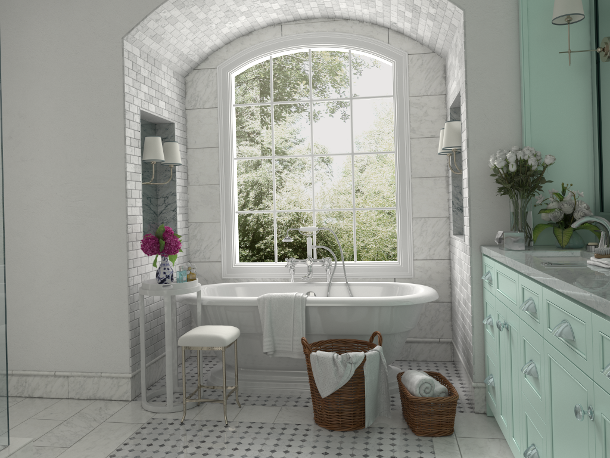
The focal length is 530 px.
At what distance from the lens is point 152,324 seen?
172 inches

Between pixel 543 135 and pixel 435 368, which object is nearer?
pixel 543 135

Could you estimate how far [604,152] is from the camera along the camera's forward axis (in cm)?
327

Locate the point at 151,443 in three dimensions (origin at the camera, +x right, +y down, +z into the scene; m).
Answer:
(-0.95, 1.46, 3.25)

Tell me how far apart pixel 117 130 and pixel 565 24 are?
3189 mm

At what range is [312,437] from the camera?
3.28 m

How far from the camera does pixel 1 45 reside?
13.7 feet

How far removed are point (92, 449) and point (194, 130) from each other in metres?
2.99

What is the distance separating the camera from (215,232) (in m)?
5.14

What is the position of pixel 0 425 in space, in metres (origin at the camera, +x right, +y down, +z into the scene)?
(-1.59, 1.15, 2.77)

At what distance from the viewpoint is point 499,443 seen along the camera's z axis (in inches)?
123

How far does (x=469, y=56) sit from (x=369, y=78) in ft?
21.4

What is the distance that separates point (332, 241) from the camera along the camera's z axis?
33.1 ft

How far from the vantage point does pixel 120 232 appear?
13.1 feet

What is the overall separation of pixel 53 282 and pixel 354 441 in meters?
2.57

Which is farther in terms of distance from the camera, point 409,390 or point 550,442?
point 409,390

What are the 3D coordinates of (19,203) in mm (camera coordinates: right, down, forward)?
(-2239, -24, 4145)

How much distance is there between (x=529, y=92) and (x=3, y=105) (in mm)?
3922

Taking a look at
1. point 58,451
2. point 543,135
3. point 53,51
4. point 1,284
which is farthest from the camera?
point 53,51

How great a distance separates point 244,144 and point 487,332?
761 cm

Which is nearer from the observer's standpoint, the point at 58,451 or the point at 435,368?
the point at 58,451

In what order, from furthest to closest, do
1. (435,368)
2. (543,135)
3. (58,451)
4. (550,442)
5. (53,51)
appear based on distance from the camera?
(435,368) > (53,51) > (543,135) > (58,451) > (550,442)

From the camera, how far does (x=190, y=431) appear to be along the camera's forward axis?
3.41 m
